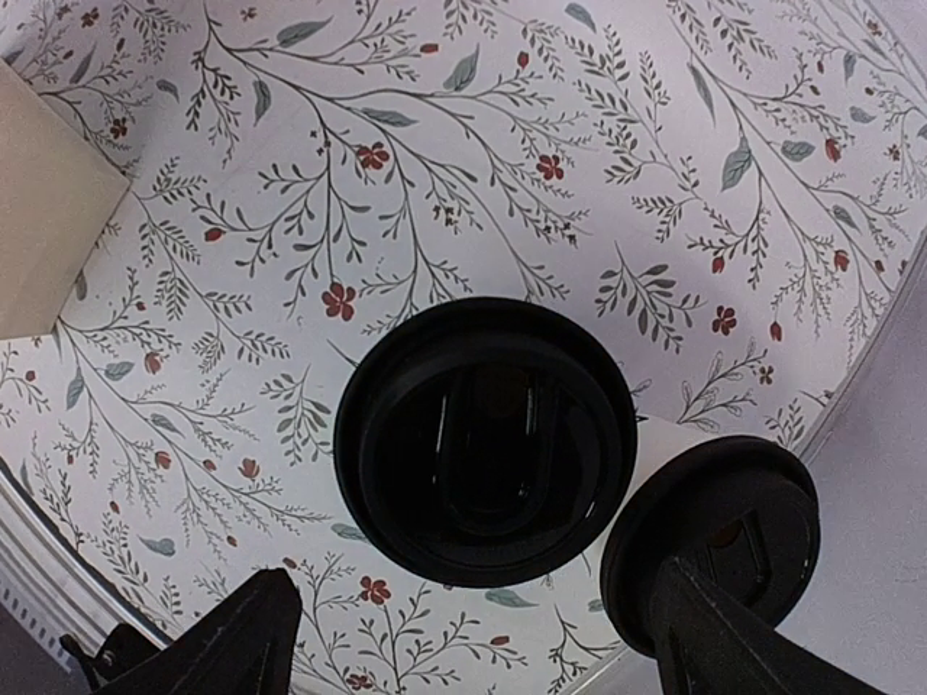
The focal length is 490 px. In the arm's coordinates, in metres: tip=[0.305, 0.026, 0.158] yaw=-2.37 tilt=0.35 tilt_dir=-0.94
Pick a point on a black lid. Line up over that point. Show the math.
Black lid: at (487, 430)
Going straight down, the gripper lands at: (464, 528)
Offset right in the picture ~ 0.007 m
Offset up in the picture ~ 0.027 m
Picture right, in the arm's axes = (cos(yaw), sin(yaw)) = (cos(-2.37), sin(-2.37)) = (-0.717, -0.697)
Picture up, in the arm's axes = (-sin(yaw), cos(yaw)) = (0.697, -0.717)
Move = offset right * picture right + offset up * picture up = 0.007 * (-0.717, -0.697) + 0.027 * (0.697, -0.717) = (0.014, -0.024) m
Goal = tip + move = (0.305, 0.026) + (0.014, -0.024) = (0.319, 0.002) m
Distance to move = sqrt(0.014**2 + (-0.024)**2) = 0.028 m
Lined up before the move (within 0.02 m)? 0.028 >= 0.02, so no
